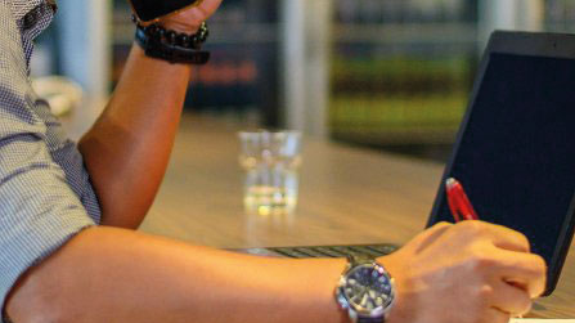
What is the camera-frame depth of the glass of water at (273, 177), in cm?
227.3
